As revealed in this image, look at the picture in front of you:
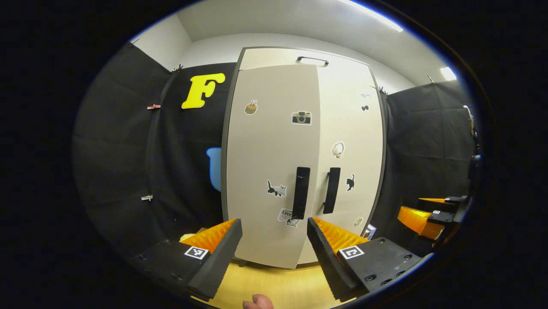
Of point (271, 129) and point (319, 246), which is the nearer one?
point (319, 246)

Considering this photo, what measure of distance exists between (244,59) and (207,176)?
769 mm

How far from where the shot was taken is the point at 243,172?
14.81 inches

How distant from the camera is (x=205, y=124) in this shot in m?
0.79

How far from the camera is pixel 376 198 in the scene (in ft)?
1.16

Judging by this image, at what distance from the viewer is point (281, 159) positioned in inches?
13.46

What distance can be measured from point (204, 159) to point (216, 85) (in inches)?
23.53

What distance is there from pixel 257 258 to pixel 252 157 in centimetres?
43.8

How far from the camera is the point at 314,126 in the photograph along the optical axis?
1.024 feet

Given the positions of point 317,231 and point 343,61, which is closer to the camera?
point 317,231

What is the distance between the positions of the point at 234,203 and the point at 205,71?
1.07 m

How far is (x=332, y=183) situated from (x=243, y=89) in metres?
0.39

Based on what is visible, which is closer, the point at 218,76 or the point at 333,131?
the point at 333,131

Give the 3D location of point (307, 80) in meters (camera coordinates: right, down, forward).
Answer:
(0.091, -0.236, 0.311)

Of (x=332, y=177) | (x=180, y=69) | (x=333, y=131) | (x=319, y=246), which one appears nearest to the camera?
(x=319, y=246)

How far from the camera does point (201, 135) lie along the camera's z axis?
0.79 metres

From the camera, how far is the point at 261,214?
1.195ft

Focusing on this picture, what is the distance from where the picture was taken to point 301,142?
0.32 meters

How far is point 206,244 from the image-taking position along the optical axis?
0.257ft

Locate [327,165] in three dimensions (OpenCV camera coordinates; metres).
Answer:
(0.133, 0.025, 0.324)

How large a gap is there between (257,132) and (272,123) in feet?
0.15

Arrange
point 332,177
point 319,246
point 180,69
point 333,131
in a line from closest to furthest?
1. point 319,246
2. point 332,177
3. point 333,131
4. point 180,69

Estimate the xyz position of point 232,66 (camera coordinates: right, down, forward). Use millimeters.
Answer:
(-315, -780, 794)
